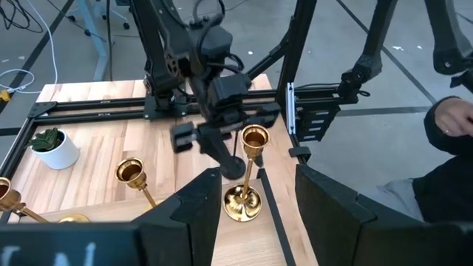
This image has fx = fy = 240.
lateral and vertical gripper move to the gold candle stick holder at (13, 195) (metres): left: 0.261 and down: 0.098
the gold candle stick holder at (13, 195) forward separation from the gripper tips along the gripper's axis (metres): 0.128
